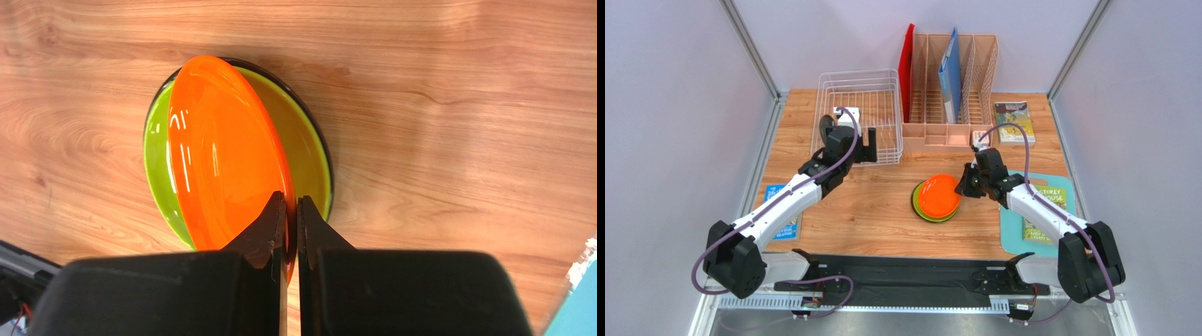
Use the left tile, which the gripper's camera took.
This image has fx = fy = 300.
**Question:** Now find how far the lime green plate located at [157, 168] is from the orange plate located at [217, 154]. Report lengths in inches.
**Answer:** 3.0 in

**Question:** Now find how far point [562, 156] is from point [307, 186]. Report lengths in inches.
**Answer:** 5.4 in

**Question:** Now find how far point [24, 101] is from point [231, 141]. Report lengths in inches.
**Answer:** 11.5 in

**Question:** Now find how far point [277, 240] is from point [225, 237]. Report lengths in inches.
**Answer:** 4.2 in

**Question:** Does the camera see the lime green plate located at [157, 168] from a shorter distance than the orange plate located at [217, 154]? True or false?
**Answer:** False

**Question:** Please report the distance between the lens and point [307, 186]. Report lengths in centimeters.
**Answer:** 18.8 cm

